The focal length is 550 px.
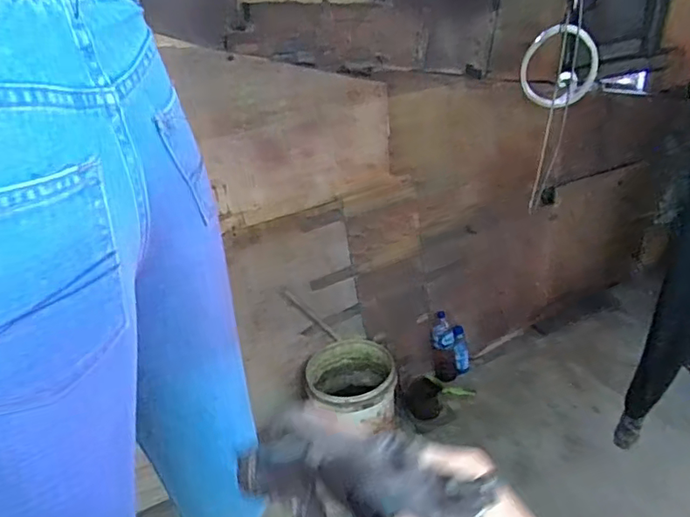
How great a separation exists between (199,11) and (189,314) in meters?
1.210

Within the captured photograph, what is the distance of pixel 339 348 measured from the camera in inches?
80.69

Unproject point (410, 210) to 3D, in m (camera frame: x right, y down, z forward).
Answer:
(0.243, -0.176, 2.024)

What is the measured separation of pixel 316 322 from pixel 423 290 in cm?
48.2

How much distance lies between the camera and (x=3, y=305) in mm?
269

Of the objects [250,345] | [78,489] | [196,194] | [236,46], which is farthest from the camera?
[250,345]

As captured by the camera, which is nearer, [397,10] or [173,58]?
[173,58]

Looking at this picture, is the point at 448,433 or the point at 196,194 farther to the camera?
the point at 448,433

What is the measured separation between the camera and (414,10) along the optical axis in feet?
5.572

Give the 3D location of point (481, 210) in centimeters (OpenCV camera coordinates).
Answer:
(52.1, -18.3, 209.4)

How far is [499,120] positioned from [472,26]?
0.324 metres

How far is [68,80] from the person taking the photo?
299 millimetres

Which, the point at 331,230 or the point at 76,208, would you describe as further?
the point at 331,230

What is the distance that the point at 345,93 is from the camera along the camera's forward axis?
1702 millimetres

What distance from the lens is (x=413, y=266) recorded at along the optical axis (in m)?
2.164

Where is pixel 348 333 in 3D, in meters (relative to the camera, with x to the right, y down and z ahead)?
(0.016, 0.285, 2.093)

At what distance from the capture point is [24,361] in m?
0.281

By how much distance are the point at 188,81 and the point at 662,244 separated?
218.8 cm

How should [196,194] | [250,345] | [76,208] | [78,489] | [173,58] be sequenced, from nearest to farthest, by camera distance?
[76,208], [78,489], [196,194], [173,58], [250,345]

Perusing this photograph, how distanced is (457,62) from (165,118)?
170.7 centimetres

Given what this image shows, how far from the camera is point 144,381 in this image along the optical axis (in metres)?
0.525

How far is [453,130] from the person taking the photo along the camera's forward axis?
6.277 feet

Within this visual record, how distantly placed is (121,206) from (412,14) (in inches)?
61.77
